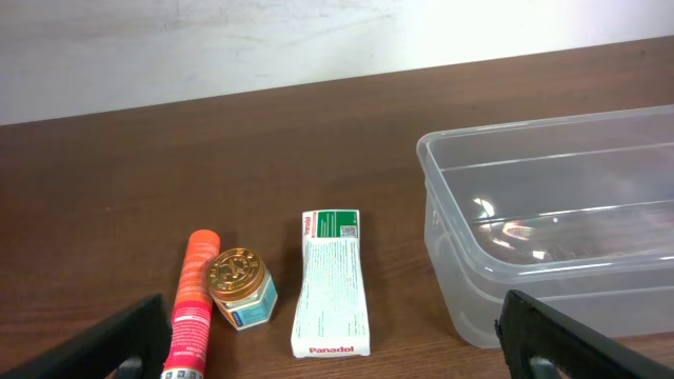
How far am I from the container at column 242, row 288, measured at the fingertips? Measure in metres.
0.154
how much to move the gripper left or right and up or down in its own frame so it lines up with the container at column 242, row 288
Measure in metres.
left by 0.064 and down by 0.089
